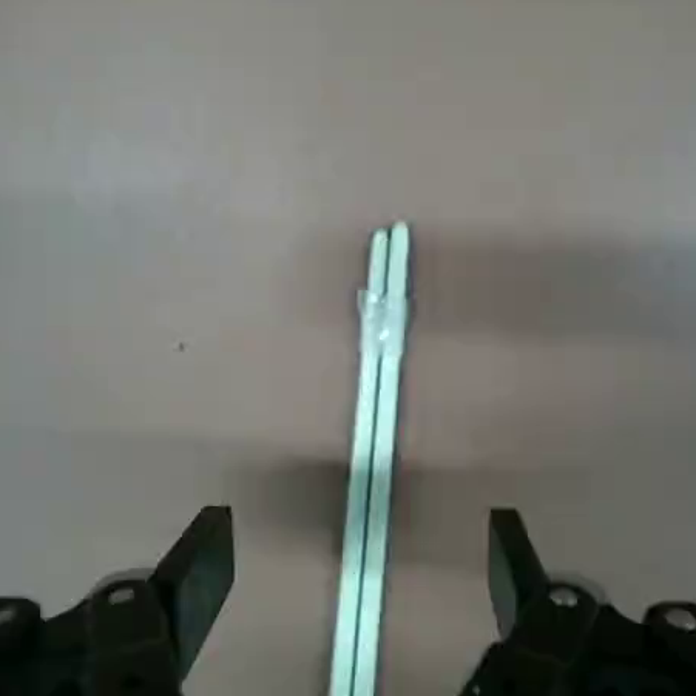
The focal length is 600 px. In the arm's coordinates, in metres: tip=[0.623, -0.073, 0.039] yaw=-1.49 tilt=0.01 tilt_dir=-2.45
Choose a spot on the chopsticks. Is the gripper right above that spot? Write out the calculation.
Chopsticks: pixel (378, 437)
Spot straight below the gripper: (370, 475)
Error right in the picture: about 0.003 m
Error up in the picture: about 0.013 m
Picture right, in the arm's axes = (cos(yaw), sin(yaw)) = (cos(-1.49), sin(-1.49)) = (0.081, -0.997)
Picture up, in the arm's axes = (-sin(yaw), cos(yaw)) = (0.997, 0.081)
Move = error right * picture right + error up * picture up = 0.003 * (0.081, -0.997) + 0.013 * (0.997, 0.081) = (0.013, -0.002) m
Goal = tip + move = (0.623, -0.073) + (0.013, -0.002) = (0.636, -0.075) m
Distance to move = sqrt(0.013^2 + (-0.002)^2) = 0.013 m
Lined up (within 0.02 m)? 0.013 < 0.02, so yes
